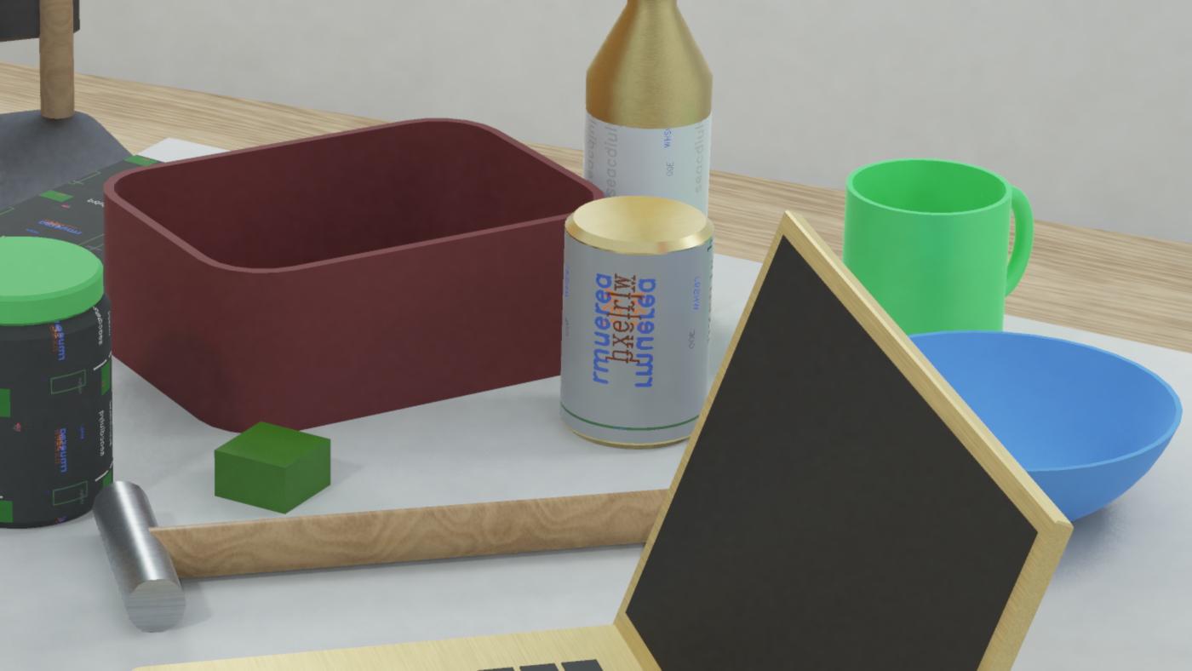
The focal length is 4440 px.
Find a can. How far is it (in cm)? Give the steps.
Location: (636, 321)
Edge pixels: (633, 449), (640, 196)
Span in pixels = √((640 − 633)² + (449 − 196)²) = 253 px
Physical span ≈ 12.7 cm
Depth = focal length × physical span ÷ span in pixels = 4440 × 12.7 ÷ 253 = 222.9 cm
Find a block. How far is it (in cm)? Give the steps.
Location: (272, 467)
Edge pixels: (215, 453), (329, 482)
Span in pixels = √((329 − 215)² + (482 − 453)²) = 118 px
Physical span ≈ 5.9 cm
Depth = focal length × physical span ÷ span in pixels = 4440 × 5.9 ÷ 118 = 222.0 cm
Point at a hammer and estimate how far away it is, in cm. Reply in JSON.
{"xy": [344, 539], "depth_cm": 205.3}
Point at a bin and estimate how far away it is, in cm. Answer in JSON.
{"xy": [348, 306], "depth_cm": 220.7}
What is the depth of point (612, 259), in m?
2.167
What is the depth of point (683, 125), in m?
2.312
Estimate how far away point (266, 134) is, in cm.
500.5
